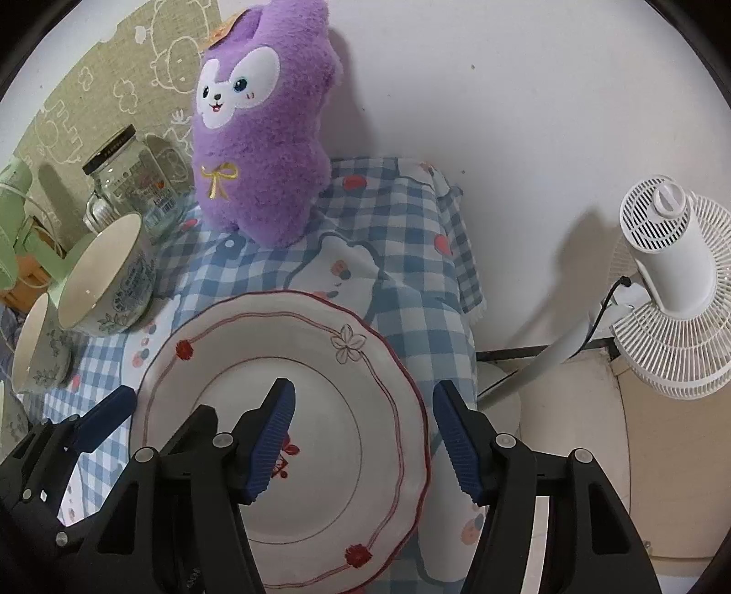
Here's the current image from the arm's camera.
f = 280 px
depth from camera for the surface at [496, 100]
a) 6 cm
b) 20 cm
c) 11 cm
b
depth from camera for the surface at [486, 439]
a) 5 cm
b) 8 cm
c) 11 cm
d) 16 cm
b
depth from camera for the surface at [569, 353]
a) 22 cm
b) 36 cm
b
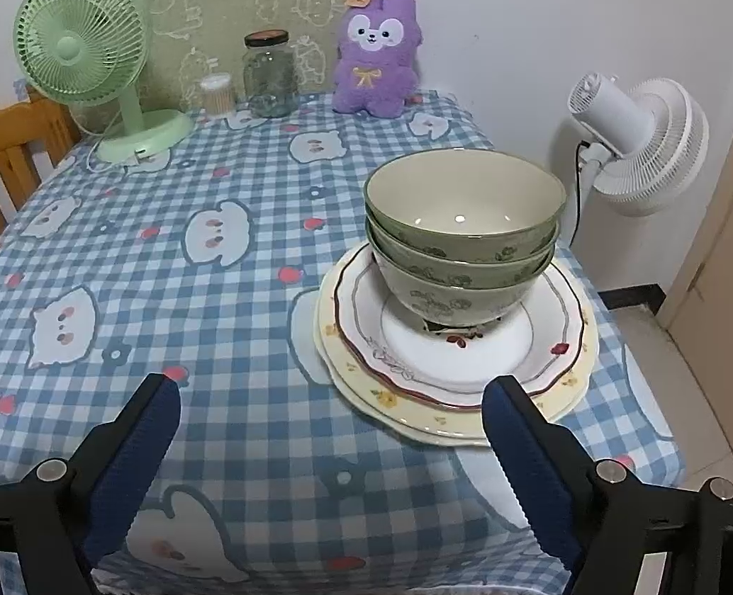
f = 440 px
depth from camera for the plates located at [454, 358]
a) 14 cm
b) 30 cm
b
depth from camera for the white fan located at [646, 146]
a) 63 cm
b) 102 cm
a
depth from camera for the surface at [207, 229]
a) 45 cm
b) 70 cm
a
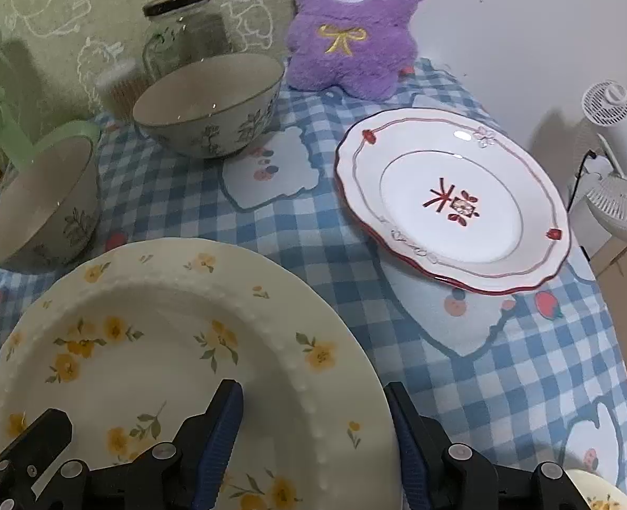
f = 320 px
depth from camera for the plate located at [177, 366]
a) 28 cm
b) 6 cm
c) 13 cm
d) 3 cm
c
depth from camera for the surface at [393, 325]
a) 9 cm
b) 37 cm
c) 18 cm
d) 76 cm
c
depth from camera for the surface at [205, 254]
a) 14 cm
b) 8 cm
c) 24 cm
a
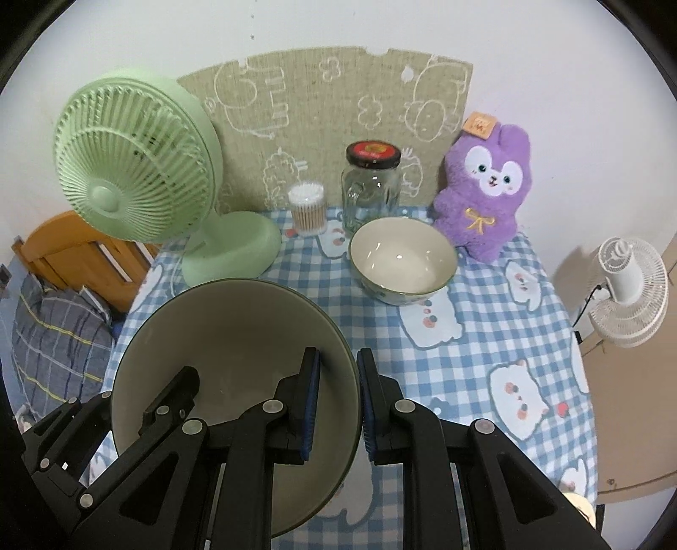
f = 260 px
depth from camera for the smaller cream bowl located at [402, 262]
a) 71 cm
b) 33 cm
b
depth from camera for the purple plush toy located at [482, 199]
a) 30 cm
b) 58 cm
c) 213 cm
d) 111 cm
a
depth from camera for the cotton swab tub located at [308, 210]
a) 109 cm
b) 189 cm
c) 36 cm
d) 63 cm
c
